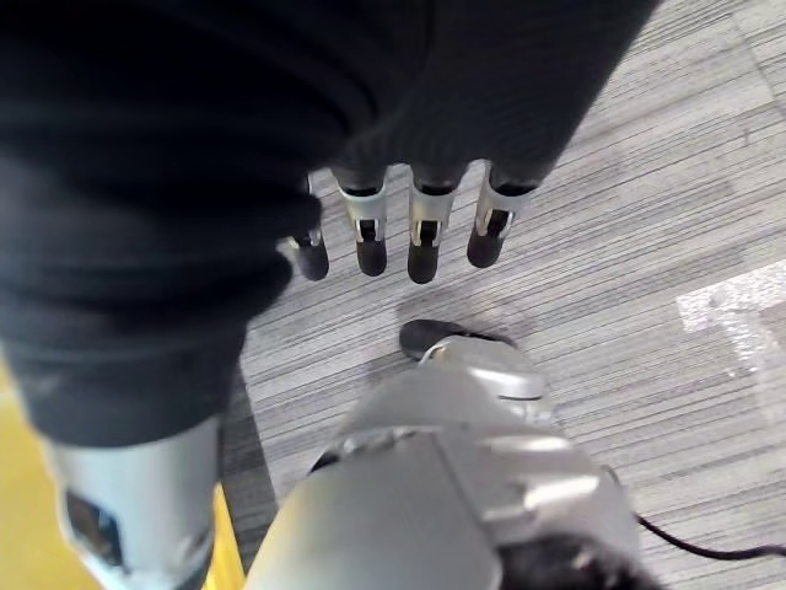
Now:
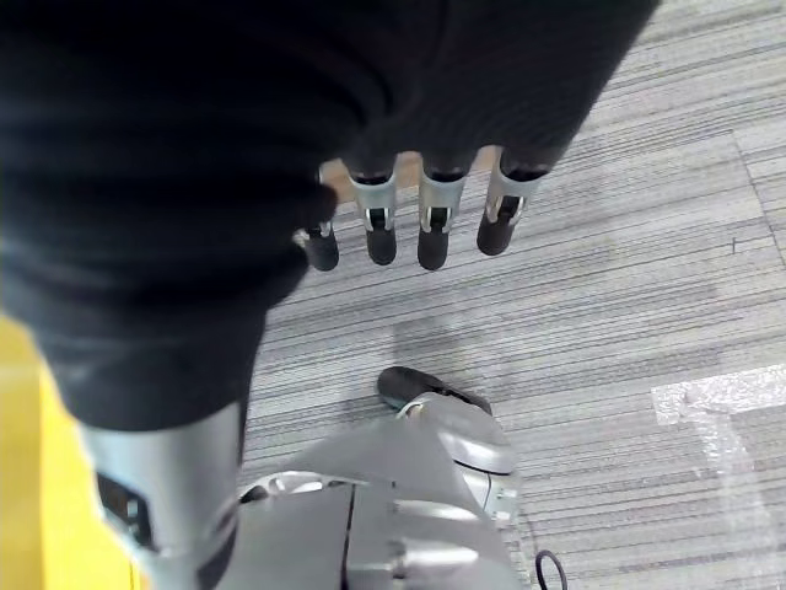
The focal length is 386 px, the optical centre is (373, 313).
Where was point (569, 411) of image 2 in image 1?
[595, 334]
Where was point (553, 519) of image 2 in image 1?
[591, 440]
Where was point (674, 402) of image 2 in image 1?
[701, 307]
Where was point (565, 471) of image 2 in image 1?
[598, 392]
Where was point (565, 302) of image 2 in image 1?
[579, 225]
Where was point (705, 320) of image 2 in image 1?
[725, 219]
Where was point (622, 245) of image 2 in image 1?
[630, 155]
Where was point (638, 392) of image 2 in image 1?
[662, 304]
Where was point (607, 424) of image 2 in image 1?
[635, 341]
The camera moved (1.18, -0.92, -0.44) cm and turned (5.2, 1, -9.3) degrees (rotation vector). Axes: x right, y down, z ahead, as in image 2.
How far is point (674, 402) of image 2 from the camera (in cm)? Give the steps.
Match in image 1: (701, 307)
Lens distortion: small
Without the rotation = (701, 307) rotated by (-5.2, -1, 9.3) degrees = (686, 394)
Shift in x = 686 - 674 = 12 px
Pixels from centre = 686 - 373 = 313 px
Depth = (focal length · move right - pixels from centre · move ahead) / shift = (386 · 1.18 - 313 · (-0.44)) / 12 = (455.48 - (-137.72)) / 12 = 593.2 / 12 = 49.4 cm
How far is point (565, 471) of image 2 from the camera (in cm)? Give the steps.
Match in image 1: (598, 392)
Lens distortion: small
Without the rotation = (598, 392) rotated by (-5.2, -1, 9.3) degrees = (576, 464)
Shift in x = 576 - 565 = 11 px
Pixels from centre = 576 - 373 = 203 px
Depth = (focal length · move right - pixels from centre · move ahead) / shift = (386 · 1.18 - 203 · (-0.44)) / 11 = (455.48 - (-89.32)) / 11 = 544.8 / 11 = 49.5 cm
